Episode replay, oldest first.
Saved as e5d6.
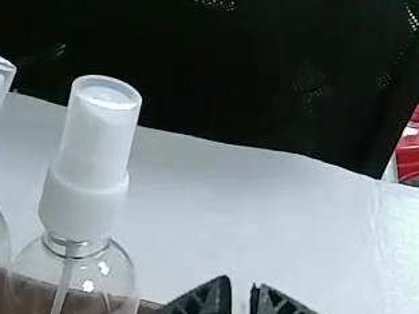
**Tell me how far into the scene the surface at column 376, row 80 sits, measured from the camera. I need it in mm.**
approx. 569 millimeters

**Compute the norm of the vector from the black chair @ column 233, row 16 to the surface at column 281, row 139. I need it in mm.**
approx. 140 millimeters

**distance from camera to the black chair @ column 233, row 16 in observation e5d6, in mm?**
approx. 562 millimeters

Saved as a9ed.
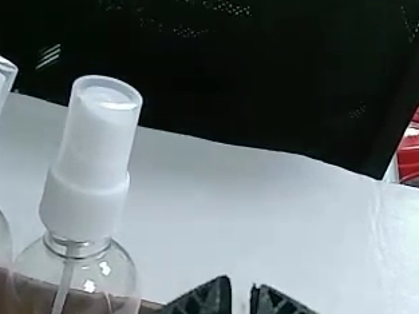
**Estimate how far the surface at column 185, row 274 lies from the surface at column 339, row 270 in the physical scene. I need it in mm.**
approx. 101 millimeters

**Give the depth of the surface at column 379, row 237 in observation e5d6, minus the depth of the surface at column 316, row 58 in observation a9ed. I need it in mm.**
-154 millimeters

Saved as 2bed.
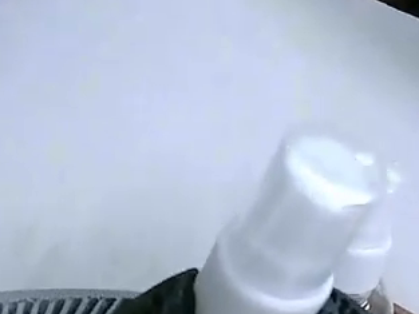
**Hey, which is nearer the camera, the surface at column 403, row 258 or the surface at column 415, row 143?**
the surface at column 403, row 258

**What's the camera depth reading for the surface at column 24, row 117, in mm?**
approx. 404 millimeters

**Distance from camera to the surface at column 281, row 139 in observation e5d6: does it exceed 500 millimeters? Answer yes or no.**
yes

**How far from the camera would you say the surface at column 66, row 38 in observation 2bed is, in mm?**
approx. 458 millimeters

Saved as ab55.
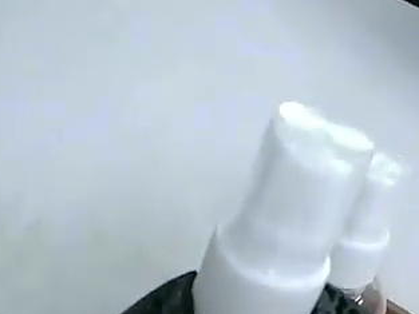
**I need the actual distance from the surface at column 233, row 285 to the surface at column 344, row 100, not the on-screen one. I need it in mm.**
approx. 303 millimeters

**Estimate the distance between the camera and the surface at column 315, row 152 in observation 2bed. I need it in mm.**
approx. 102 millimeters

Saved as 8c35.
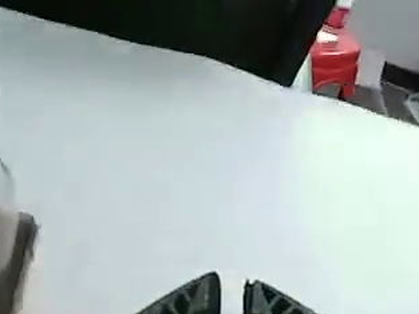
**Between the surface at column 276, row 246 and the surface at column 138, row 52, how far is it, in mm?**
approx. 219 millimeters

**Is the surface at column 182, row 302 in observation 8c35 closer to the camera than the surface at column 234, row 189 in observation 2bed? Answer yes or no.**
yes

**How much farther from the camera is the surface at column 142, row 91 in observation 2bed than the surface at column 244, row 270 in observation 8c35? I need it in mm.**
78 millimeters

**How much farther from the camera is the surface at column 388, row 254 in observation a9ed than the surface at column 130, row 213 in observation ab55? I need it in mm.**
63 millimeters

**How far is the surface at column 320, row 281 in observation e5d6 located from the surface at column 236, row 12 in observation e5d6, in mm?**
approx. 289 millimeters

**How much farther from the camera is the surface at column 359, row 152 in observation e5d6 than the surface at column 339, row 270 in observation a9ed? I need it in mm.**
246 millimeters

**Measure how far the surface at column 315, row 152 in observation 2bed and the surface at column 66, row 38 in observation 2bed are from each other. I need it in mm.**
approx. 385 millimeters

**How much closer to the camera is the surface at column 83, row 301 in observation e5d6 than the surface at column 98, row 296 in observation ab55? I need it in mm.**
110 millimeters

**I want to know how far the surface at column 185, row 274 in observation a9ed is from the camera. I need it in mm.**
approx. 345 millimeters

